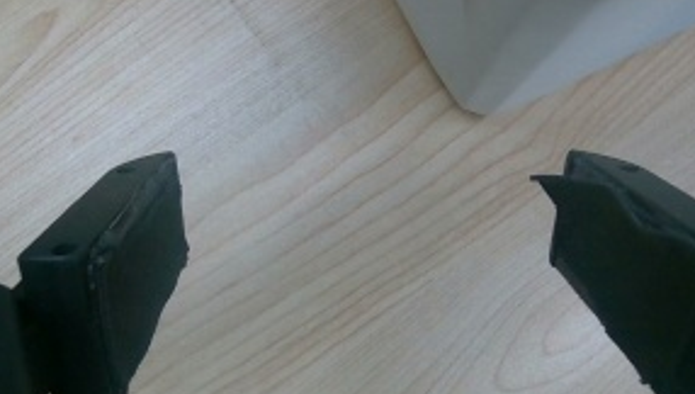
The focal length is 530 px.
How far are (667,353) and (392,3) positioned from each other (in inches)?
7.01

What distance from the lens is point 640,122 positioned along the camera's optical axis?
21.2cm

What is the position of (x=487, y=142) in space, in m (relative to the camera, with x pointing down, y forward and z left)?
(-0.022, 0.210, -0.055)

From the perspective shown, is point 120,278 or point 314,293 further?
point 314,293

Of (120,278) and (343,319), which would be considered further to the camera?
(343,319)

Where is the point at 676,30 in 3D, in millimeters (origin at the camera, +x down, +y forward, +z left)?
(-64, 206, -127)

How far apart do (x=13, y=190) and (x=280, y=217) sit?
0.354ft

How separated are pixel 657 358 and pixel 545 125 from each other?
0.478 ft

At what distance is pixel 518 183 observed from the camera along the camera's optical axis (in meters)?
0.207

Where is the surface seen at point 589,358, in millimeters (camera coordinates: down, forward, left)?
(60, 197, -89)

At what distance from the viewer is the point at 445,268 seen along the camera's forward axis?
0.663ft

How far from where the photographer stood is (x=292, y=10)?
219 millimetres

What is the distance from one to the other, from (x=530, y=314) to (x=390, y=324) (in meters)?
0.053

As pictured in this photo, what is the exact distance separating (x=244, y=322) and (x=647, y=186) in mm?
149

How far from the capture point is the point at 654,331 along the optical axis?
0.080 m

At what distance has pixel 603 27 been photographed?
5.41 inches

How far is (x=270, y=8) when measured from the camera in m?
0.219

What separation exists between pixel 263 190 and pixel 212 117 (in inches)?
1.45

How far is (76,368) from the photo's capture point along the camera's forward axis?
0.240 ft

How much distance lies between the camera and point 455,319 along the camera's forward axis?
199 millimetres

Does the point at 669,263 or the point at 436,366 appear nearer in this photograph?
the point at 669,263
